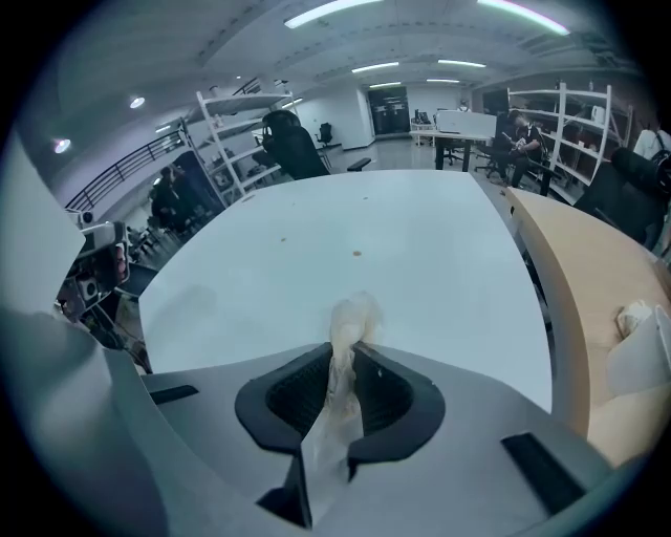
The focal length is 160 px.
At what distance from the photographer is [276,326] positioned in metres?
0.14

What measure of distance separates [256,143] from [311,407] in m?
6.36

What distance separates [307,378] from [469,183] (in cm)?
41.5

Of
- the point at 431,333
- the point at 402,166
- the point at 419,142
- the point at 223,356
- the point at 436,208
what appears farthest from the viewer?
the point at 419,142

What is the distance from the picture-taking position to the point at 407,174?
13.31 inches

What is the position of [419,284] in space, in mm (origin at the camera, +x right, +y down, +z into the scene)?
(71, 15, 139)

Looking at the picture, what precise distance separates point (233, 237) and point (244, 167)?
343.0cm

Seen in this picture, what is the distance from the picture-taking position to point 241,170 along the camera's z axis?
2.47 meters

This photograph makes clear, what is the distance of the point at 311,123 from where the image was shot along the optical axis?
4.67 meters

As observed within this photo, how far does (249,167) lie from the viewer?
8.761 ft

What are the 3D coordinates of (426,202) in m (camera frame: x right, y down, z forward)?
(0.135, -0.106, 0.230)

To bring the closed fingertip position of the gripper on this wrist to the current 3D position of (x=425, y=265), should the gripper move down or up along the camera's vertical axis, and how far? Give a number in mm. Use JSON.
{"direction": "up", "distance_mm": 56}

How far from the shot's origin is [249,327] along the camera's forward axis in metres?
0.15

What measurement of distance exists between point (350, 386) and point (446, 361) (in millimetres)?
70

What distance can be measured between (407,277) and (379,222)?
10.1 cm

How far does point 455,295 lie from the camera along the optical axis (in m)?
0.12

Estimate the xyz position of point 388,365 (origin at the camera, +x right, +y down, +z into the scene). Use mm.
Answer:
(23, 50, 73)

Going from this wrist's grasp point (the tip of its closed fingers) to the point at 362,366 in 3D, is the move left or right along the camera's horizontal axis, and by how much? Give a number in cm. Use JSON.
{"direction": "right", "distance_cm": 1.9}

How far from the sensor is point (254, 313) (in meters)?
0.16

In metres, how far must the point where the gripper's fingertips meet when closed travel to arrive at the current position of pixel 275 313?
0.08

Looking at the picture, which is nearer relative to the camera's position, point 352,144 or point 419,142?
point 419,142

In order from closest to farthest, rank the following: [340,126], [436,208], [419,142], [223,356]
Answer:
[223,356]
[436,208]
[419,142]
[340,126]

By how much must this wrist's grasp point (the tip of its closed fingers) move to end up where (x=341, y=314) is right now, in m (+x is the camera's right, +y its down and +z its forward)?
(0.006, -0.020, 0.006)

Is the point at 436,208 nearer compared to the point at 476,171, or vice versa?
the point at 436,208

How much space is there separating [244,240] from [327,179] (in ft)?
0.94

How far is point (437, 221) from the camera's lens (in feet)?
0.63

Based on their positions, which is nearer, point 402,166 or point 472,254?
point 472,254
